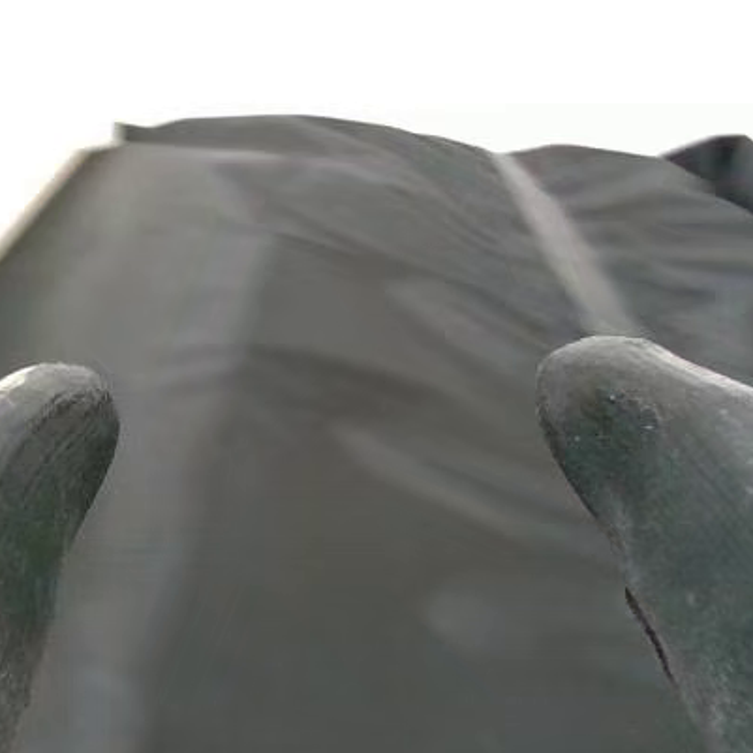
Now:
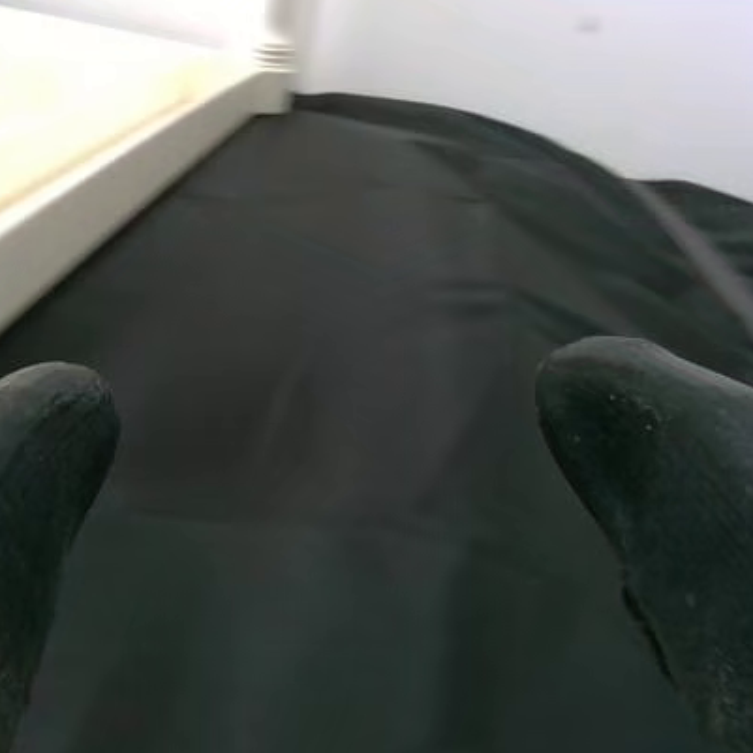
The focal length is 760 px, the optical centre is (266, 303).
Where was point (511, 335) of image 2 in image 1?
[304, 374]
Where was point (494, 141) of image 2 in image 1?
[334, 140]
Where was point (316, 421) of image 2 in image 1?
hidden
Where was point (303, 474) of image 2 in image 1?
out of view
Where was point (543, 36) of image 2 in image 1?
[377, 20]
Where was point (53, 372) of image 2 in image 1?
on the gripper
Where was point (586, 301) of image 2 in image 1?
[404, 312]
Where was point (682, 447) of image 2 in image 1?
on the gripper
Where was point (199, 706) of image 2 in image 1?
out of view
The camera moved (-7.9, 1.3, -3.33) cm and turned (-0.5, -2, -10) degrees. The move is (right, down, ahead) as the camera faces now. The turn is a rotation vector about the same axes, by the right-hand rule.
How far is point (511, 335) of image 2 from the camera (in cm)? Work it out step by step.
In image 1: (304, 374)
Lens distortion: small
With the camera's turn undone = (304, 374) rotated by (0.5, 2, 10) degrees = (318, 375)
Disparity in x = 318 − 511 = -193 px
Pixels from centre = 318 − 266 = 52 px
Depth = (focal length × move right − pixels from centre × move ahead) / disparity = (760 × (-7.9) − 52 × (-3.33)) / (-193) = (-6004 − (-173.16)) / (-193) = -5830.84 / (-193) = 30.2 cm
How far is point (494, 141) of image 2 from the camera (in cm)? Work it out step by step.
In image 1: (334, 140)
Lens distortion: small
With the camera's turn undone = (334, 140) rotated by (0.5, 2, 10) degrees = (389, 149)
Disparity in x = 389 − 494 = -105 px
Pixels from centre = 389 − 266 = 123 px
Depth = (focal length × move right − pixels from centre × move ahead) / disparity = (760 × (-7.9) − 123 × (-3.33)) / (-105) = (-6004 − (-409.59)) / (-105) = -5594.41 / (-105) = 53.3 cm
